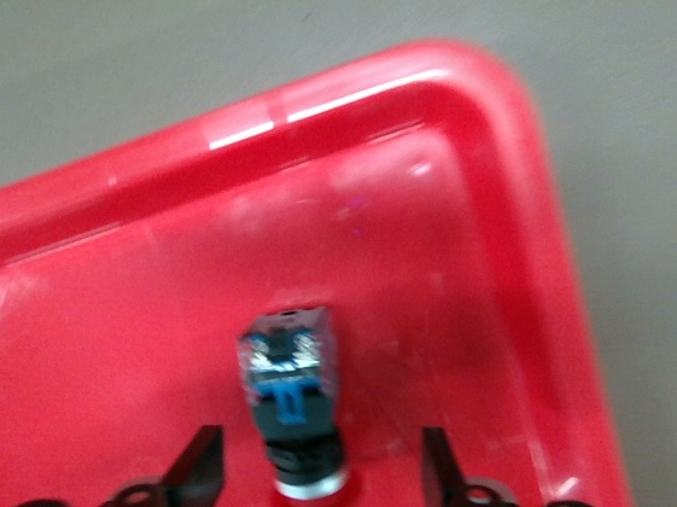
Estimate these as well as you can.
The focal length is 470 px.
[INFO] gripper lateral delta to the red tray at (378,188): 2 centimeters to the right
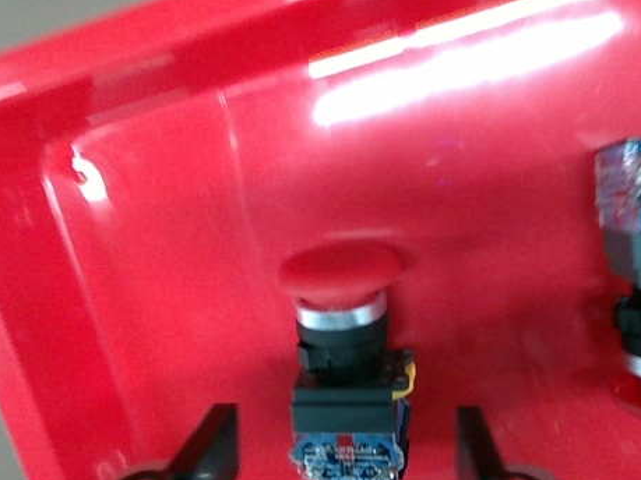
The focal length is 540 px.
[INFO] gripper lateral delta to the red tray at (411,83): 2 centimeters to the right
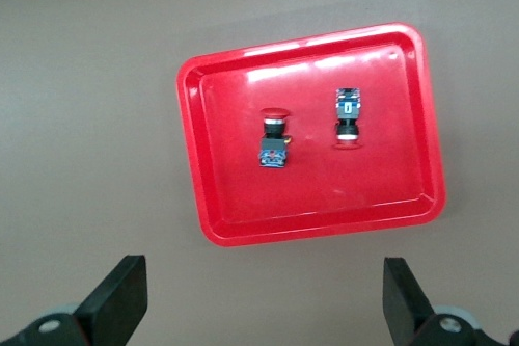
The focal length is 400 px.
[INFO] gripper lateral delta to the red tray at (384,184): 14 centimeters to the right
